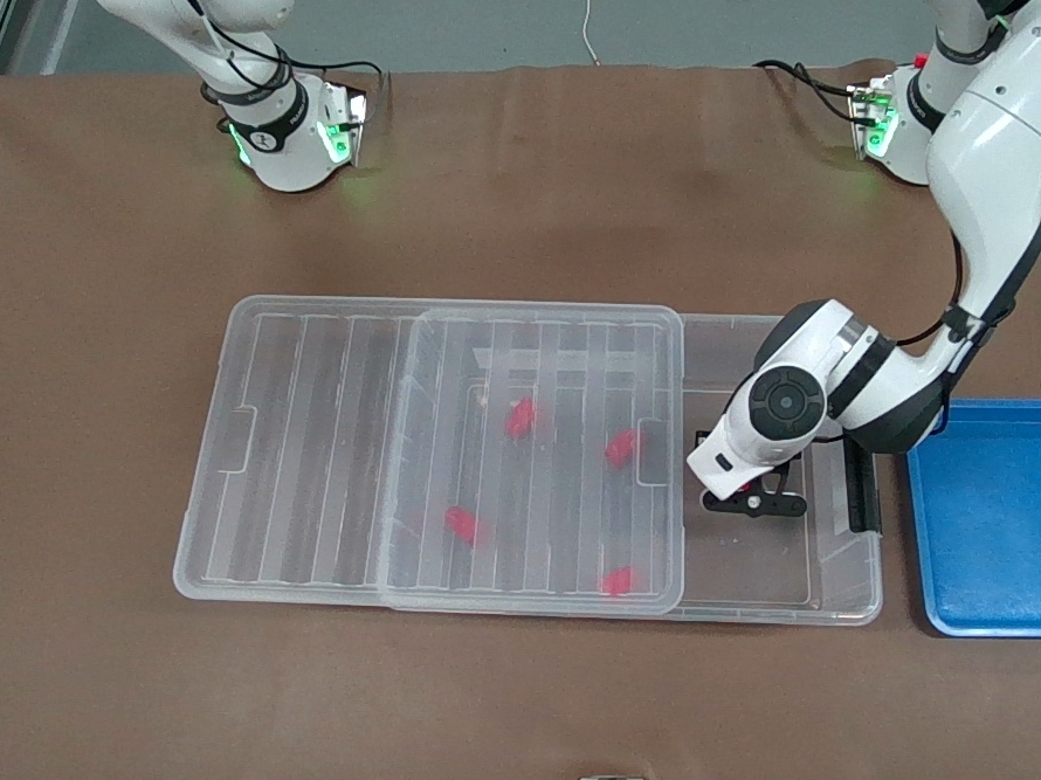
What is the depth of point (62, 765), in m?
0.994
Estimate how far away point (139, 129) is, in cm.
135.4
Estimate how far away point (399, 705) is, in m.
1.013
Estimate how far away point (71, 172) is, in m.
1.324
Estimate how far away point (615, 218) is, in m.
1.263
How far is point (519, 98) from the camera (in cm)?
135.6
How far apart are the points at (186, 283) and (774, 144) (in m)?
1.027
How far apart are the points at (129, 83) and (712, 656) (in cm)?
143.4
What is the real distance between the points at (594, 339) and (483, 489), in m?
0.242
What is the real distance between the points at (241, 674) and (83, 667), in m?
0.218
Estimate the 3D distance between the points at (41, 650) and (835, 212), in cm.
136.6
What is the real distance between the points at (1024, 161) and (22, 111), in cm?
161.8
